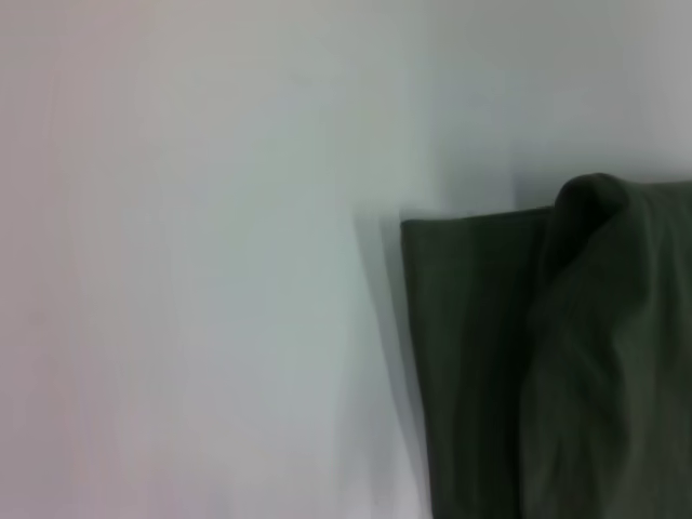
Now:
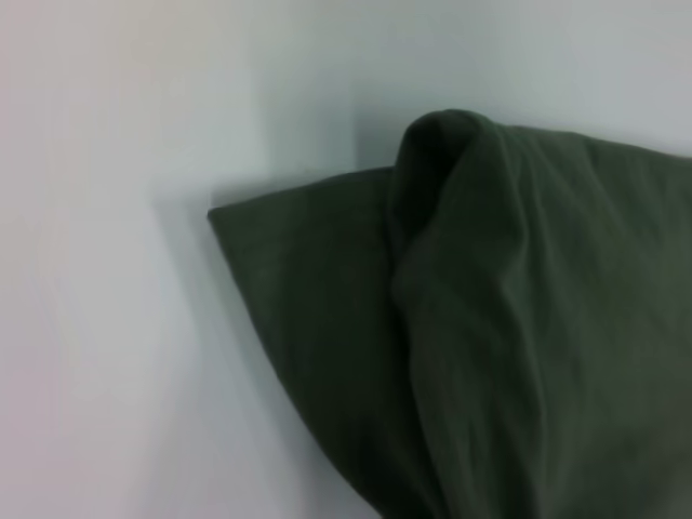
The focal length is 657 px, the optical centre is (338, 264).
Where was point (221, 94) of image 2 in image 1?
[404, 161]
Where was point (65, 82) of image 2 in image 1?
[291, 161]
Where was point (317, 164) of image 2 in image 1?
[482, 213]
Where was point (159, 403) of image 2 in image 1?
[364, 412]
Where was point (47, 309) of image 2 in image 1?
[283, 336]
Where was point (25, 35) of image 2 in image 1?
[263, 127]
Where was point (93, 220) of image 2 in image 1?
[313, 266]
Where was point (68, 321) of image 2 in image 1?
[298, 346]
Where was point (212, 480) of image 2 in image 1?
[405, 477]
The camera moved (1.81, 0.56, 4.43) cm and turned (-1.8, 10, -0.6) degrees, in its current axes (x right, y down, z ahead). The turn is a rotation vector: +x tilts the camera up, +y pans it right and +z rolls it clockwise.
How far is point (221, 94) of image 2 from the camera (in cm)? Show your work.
Match in image 1: (404, 161)
Lens distortion: small
Without the rotation = (404, 161) rotated by (1.8, -10, 0.6) degrees = (290, 140)
Parallax in x = 290 - 221 = 69 px
Pixels from centre = 290 - 338 = -48 px
Depth = (focal length × move right - pixels from centre × move ahead) / parallax = (657 × 1.81 - (-48) × 4.43) / 69 = (1189.17 - (-212.64)) / 69 = 1401.81 / 69 = 20.3 cm
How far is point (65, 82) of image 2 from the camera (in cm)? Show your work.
Match in image 1: (291, 161)
Lens distortion: small
Without the rotation = (291, 161) rotated by (1.8, -10, 0.6) degrees = (174, 135)
Parallax in x = 174 - 65 = 109 px
Pixels from centre = 174 - 338 = -164 px
Depth = (focal length × move right - pixels from centre × move ahead) / parallax = (657 × 1.81 - (-164) × 4.43) / 109 = (1189.17 - (-726.52)) / 109 = 1915.69 / 109 = 17.6 cm
